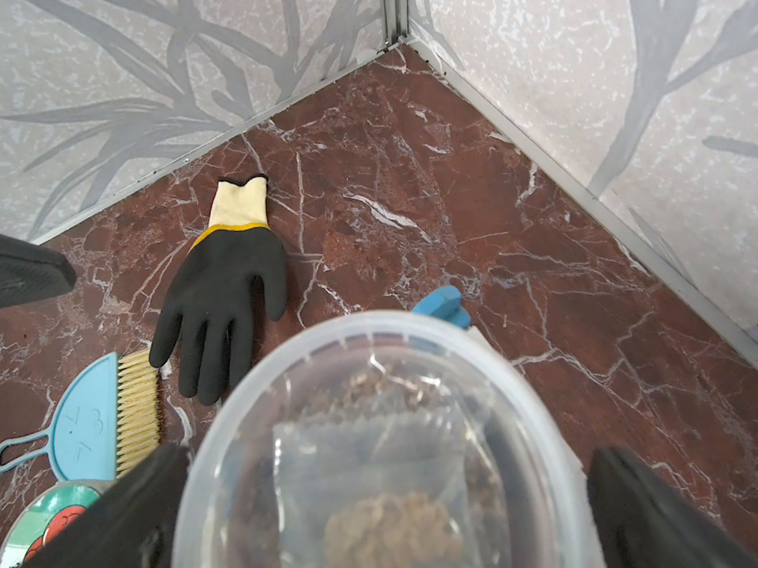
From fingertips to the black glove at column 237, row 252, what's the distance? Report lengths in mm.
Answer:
around 406 mm
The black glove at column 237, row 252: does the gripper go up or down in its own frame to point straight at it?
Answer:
down
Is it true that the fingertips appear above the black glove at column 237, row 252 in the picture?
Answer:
no
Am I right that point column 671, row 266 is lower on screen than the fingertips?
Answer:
no
